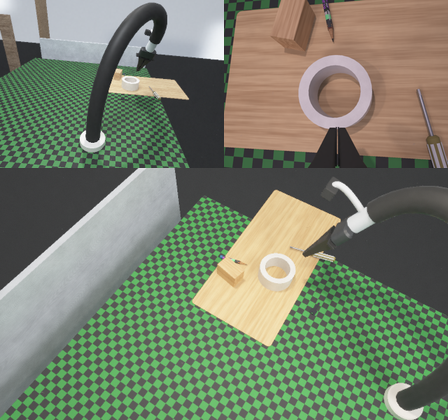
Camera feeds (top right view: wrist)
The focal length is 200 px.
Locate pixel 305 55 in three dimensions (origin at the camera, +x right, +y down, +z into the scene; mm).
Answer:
(-55, -50, 351)

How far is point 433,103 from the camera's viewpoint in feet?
0.972

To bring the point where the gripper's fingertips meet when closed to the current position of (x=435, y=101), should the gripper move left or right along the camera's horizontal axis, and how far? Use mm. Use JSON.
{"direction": "right", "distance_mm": 148}

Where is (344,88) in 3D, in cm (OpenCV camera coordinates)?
(1.4, 0.8, 32.6)

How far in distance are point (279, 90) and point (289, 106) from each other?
0.117 feet

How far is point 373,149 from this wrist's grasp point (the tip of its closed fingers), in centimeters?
13.9

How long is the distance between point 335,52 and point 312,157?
0.591 feet

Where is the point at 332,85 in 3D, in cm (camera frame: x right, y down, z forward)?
(-0.6, 0.3, 33.1)

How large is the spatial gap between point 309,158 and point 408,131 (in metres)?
0.163

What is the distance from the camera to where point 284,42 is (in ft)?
1.078

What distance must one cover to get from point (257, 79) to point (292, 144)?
0.445 feet

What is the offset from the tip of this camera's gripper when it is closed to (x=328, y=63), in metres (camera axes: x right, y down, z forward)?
(-0.013, -0.077, 0.104)

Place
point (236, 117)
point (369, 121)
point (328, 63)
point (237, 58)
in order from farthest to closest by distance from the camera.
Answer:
point (237, 58) > point (236, 117) > point (369, 121) > point (328, 63)

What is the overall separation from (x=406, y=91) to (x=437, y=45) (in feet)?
0.292

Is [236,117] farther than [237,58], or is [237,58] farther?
[237,58]

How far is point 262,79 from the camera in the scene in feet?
1.175

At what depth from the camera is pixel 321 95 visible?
1.087 feet

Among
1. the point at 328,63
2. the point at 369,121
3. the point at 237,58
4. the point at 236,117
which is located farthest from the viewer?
the point at 237,58

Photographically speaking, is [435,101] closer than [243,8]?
Yes

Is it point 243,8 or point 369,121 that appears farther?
point 243,8

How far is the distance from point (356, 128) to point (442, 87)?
145 millimetres

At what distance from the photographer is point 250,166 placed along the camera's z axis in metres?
0.335

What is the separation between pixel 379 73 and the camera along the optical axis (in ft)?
1.049

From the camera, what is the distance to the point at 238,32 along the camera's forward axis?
1.272 feet

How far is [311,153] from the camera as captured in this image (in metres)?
0.320

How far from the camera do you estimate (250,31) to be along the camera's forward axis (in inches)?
15.06

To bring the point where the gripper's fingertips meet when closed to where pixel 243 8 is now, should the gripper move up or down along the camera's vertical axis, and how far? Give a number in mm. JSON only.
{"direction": "up", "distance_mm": 201}
